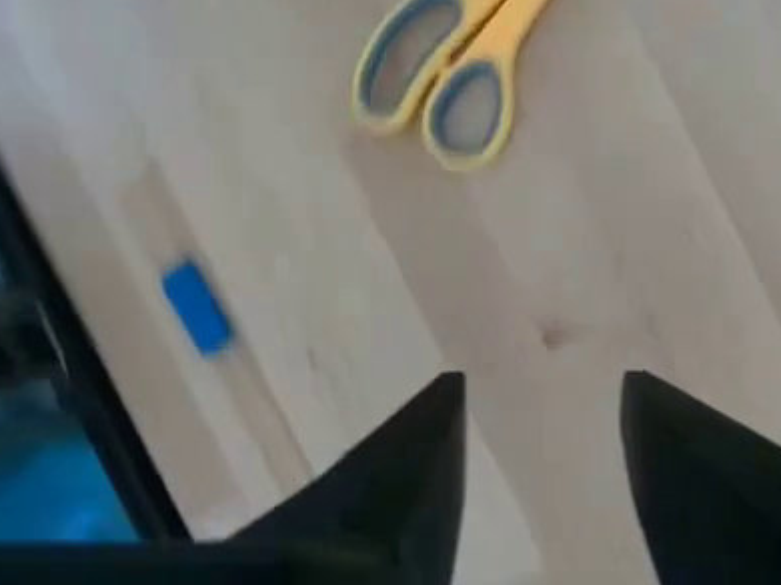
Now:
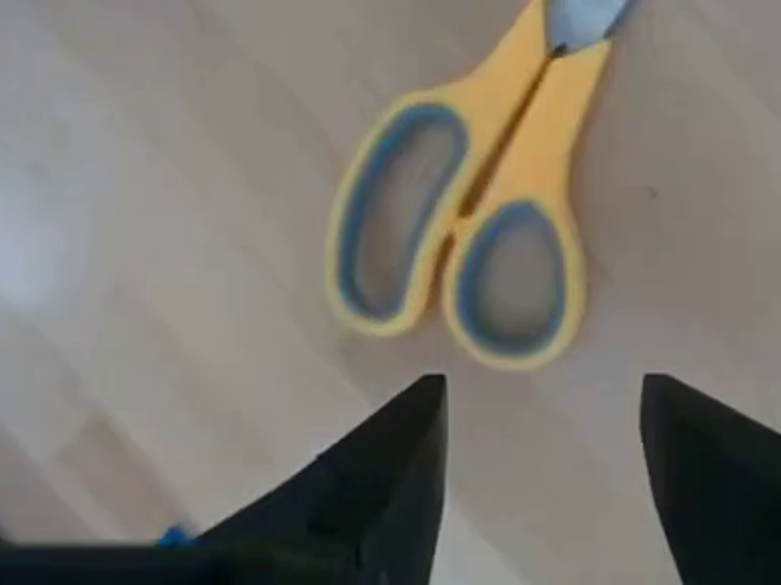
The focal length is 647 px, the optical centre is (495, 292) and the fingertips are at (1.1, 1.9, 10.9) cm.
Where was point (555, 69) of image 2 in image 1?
out of view
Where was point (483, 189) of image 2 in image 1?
[464, 49]
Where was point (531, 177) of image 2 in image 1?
[496, 45]
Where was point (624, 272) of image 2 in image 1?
[538, 116]
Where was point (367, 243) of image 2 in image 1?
[384, 67]
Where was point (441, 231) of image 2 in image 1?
[432, 70]
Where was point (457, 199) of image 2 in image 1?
[446, 52]
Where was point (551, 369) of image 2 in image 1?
[484, 172]
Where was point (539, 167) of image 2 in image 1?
[503, 39]
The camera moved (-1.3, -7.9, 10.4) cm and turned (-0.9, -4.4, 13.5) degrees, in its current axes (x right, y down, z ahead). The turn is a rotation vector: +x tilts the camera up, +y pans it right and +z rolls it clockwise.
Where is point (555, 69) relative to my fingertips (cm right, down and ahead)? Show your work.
Match in image 1: out of view, so can't triangulate
Depth ≈ 15.6 cm
Right of the camera = (x - centre x) · depth / focal length = (555 - 495) · 15.6 / 647 = 1.4 cm
Down from the camera = (y - centre y) · depth / focal length = (69 - 292) · 15.6 / 647 = -5.4 cm
From the fingertips = (right, down, depth) - fingertips = (1.4, -5.4, 15.6) - (1.1, 1.9, 10.9) = (0.3, -7.3, 4.7) cm
Between the fingers? no
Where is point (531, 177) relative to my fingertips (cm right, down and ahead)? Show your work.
Match in image 1: (496, 45)
Lens distortion: small
Corrected for the turn = (496, 45) rotated by (0.9, 4.4, -13.5) degrees = (486, 34)
Shift in y = 34 - 177 = -143 px
Pixels from centre = 34 - 292 = -258 px
Depth = (focal length · move down - pixels from centre · move ahead) / shift = (647 · (-7.9) - (-258) · 10.4) / (-143) = (-5111.3 - (-2683.2)) / (-143) = -2428.1 / (-143) = 17.0 cm
Right of the camera = (x - centre x) · depth / focal length = (531 - 495) · 17.0 / 647 = 0.9 cm
Down from the camera = (y - centre y) · depth / focal length = (177 - 292) · 17.0 / 647 = -3.0 cm
From the fingertips = (right, down, depth) - fingertips = (0.9, -3.0, 17.0) - (1.1, 1.9, 10.9) = (-0.2, -4.9, 6.1) cm
Between the fingers? no
